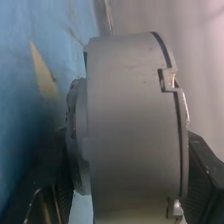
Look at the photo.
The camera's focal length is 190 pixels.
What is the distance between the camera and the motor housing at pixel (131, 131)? around 58 millimeters
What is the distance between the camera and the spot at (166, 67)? around 66 millimeters
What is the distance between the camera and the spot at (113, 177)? around 59 millimeters
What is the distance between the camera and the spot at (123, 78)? around 64 millimeters
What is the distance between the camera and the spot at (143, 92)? around 62 millimeters
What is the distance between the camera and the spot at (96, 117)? around 60 millimeters
